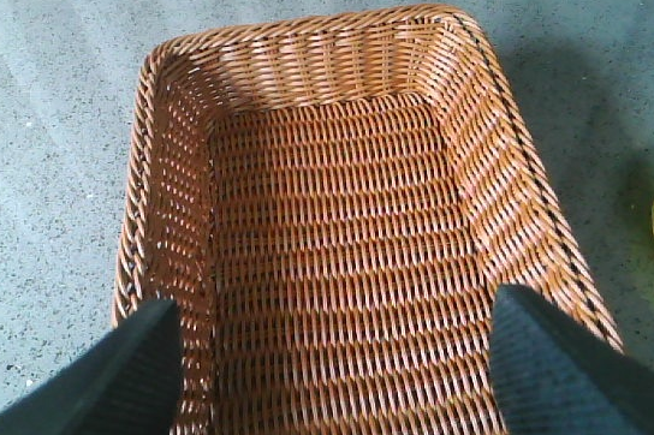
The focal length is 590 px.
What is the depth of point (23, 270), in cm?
39.7
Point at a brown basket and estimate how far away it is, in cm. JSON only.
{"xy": [340, 190], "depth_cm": 41.0}
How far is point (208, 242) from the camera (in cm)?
38.9
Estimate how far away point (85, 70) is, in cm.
51.4
